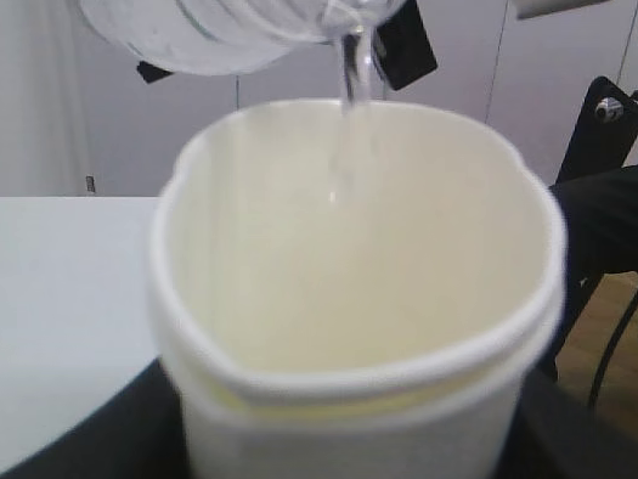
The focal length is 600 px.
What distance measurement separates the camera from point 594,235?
3.215 ft

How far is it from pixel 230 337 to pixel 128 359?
23.5 centimetres

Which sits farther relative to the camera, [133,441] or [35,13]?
[35,13]

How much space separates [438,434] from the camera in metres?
0.073

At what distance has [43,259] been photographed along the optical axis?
427 millimetres

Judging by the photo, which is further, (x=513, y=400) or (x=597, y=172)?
(x=597, y=172)

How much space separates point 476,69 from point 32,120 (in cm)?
114.1

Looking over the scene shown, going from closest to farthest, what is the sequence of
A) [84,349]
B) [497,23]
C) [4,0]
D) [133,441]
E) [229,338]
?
[133,441] < [229,338] < [84,349] < [4,0] < [497,23]

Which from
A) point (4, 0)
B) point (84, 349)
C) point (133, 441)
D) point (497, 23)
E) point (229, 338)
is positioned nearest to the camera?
point (133, 441)

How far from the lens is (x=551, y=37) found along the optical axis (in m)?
1.649

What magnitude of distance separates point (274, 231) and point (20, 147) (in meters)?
1.166

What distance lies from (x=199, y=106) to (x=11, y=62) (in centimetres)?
48.1

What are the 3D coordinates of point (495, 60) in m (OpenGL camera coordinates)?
(0.494, 0.503, -1.655)

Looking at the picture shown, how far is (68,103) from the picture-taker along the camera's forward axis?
4.500 ft

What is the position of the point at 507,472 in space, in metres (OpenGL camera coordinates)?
(0.026, -0.032, -0.084)

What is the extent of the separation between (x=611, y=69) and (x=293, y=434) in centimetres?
192.5

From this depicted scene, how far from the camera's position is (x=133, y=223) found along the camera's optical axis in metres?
0.481

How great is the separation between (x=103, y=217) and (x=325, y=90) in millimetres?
1107

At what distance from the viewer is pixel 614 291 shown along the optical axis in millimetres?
1777

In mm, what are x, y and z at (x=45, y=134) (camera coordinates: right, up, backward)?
(-567, 219, -1250)

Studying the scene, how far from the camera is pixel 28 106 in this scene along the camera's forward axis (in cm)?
115.9

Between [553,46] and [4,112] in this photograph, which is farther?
[553,46]

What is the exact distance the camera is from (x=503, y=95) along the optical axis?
1712mm
